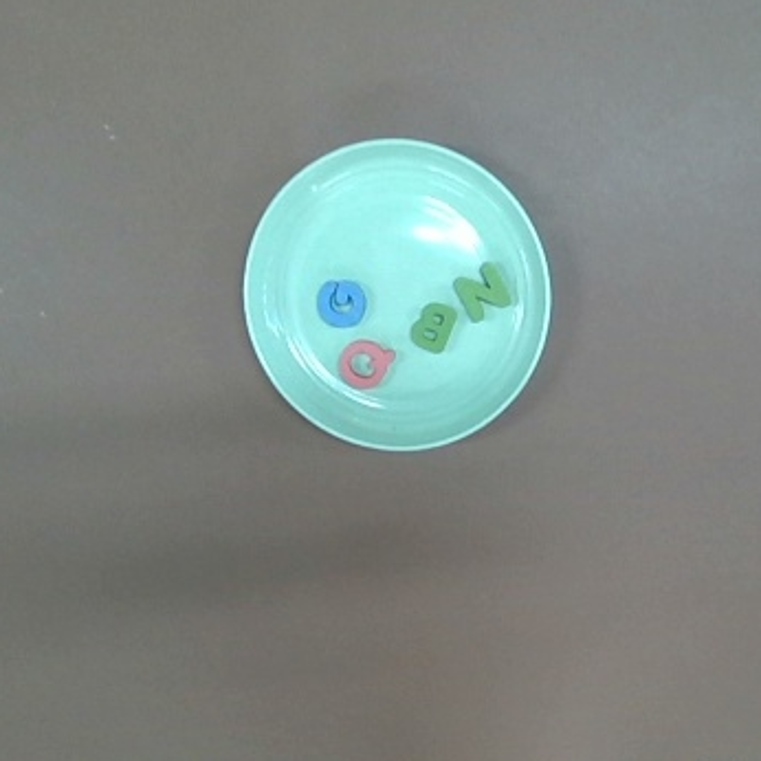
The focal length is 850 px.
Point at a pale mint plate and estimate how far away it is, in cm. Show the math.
Location: (396, 287)
Opposite edges: (396, 139), (396, 449)
Size in pixels = 449 - 139 = 310 px
True size ≈ 19.9 cm
Distance = focal length * true size / size in pixels = 850 * 19.9 / 310 = 54.6 cm
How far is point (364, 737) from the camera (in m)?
0.653
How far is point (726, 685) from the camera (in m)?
0.647
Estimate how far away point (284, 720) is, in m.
0.649
